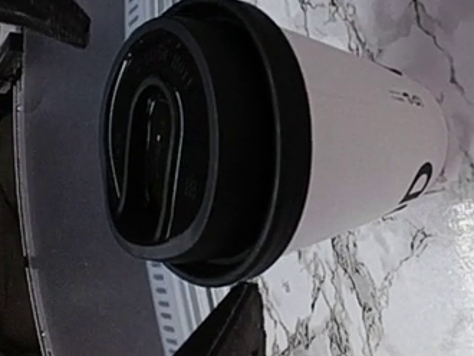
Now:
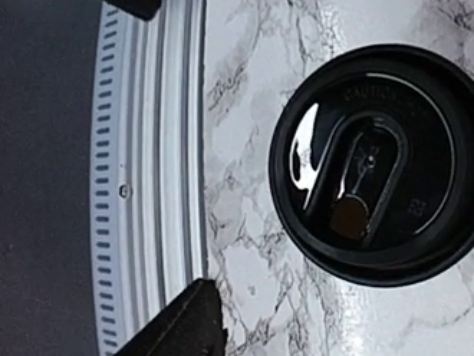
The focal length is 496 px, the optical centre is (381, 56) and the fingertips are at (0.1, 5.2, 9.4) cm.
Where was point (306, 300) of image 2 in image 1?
[341, 295]
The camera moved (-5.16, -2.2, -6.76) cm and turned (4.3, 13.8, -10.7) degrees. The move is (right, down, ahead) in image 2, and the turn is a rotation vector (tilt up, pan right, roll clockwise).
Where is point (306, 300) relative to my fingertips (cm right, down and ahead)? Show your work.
Same point in image 1: (341, 295)
Lens distortion: large, but it mostly cancels out here
With the camera's turn undone = (341, 295) rotated by (-4.3, -13.8, 10.7) degrees = (159, 335)
Parallax in x = 159 - 306 = -147 px
Pixels from centre = 159 - 381 = -222 px
Depth = (focal length * move right - pixels from centre * move ahead) / parallax = (496 * (-5.16) - (-222) * (-6.76)) / (-147) = (-2559.36 - 1500.72) / (-147) = -4060.08 / (-147) = 27.6 cm
Right of the camera ~ -4.6 cm
Down from the camera ~ 14.9 cm
From the fingertips = (right, down, depth) - fingertips = (-4.6, 14.9, 27.6) - (0.1, 5.2, 9.4) = (-4.7, 9.7, 18.2) cm
If I closed now, would that point be between the fingertips? no
